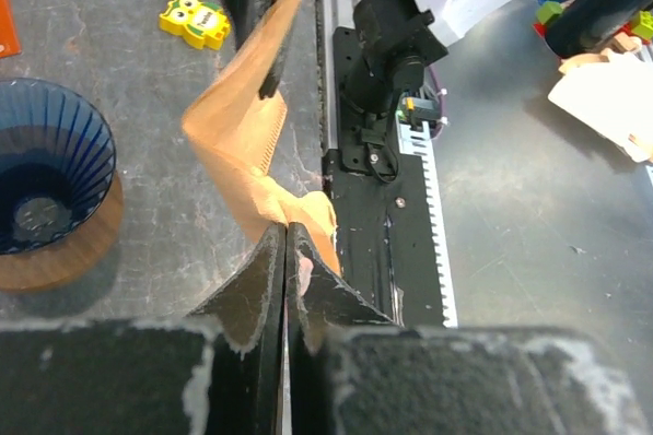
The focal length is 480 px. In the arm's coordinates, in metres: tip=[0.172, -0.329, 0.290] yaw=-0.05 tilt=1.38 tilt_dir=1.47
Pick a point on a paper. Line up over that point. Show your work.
Paper: at (231, 122)
Going straight down, the gripper lands at: (208, 352)
Gap right in the image ≈ -0.020 m, ignoring height (the point only appears right of the landing spot because of the viewpoint)
Gap up in the image ≈ 0.033 m
Image right, in the arm's axes = (cos(yaw), sin(yaw)) = (cos(-0.05), sin(-0.05)) = (0.999, -0.050)
Image up, in the arm's axes = (-sin(yaw), cos(yaw)) = (0.050, 0.999)
Move = gap right × image right + gap up × image up = -0.020 × (0.999, -0.050) + 0.033 × (0.050, 0.999) = (-0.018, 0.034) m
Goal = tip + move = (0.172, -0.329) + (-0.018, 0.034) = (0.154, -0.295) m
Distance to move = √((-0.018)² + 0.034²) = 0.038 m
Already lined up (within 0.02 m)? 0.038 ≥ 0.02, so no
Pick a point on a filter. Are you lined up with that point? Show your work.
Filter: at (2, 159)
Going straight down, the gripper lands at: (208, 352)
Gap right in the image ≈ -0.133 m
Gap up in the image ≈ 0.077 m
Image right, in the arm's axes = (cos(yaw), sin(yaw)) = (cos(-0.05), sin(-0.05)) = (0.999, -0.050)
Image up, in the arm's axes = (-sin(yaw), cos(yaw)) = (0.050, 0.999)
Move = gap right × image right + gap up × image up = -0.133 × (0.999, -0.050) + 0.077 × (0.050, 0.999) = (-0.129, 0.084) m
Goal = tip + move = (0.172, -0.329) + (-0.129, 0.084) = (0.043, -0.245) m
Distance to move = √((-0.129)² + 0.084²) = 0.154 m
Lined up (within 0.02 m)? 0.154 ≥ 0.02, so no
